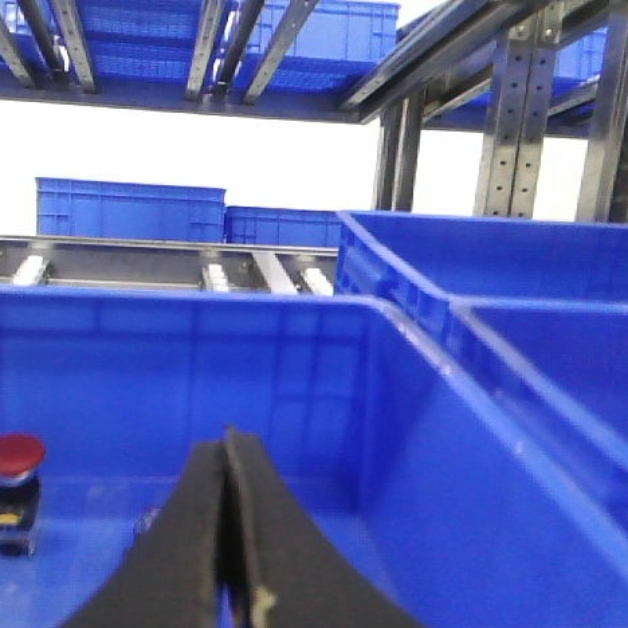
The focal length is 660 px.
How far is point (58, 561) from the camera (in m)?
0.427
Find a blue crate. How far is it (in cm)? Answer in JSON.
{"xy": [81, 208], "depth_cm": 128.0}
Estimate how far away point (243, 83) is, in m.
1.596
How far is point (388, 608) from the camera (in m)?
0.067
